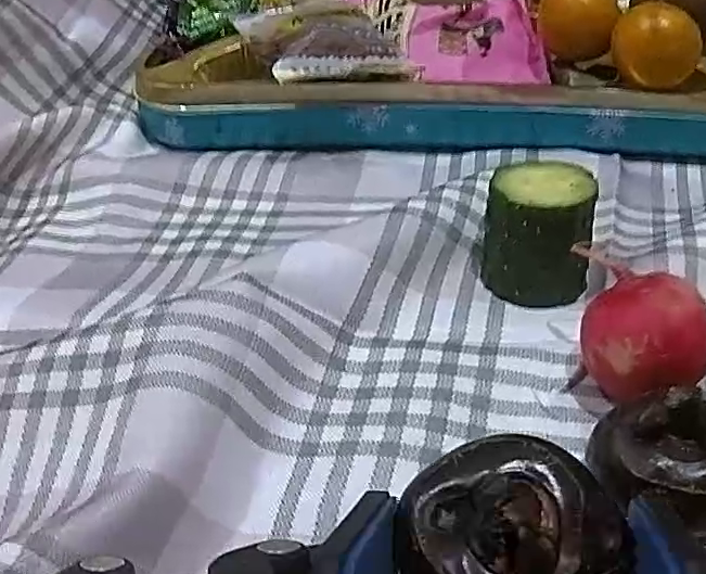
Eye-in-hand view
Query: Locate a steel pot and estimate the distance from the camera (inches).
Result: I can't find the steel pot in this picture.
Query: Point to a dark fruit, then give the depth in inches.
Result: (516, 563), 5 in
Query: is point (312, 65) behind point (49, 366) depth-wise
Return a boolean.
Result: true
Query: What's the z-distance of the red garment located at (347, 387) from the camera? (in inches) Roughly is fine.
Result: I can't spot any red garment.
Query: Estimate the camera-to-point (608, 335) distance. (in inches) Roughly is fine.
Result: about 8 in
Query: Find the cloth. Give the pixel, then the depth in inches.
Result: (76, 372), 8 in
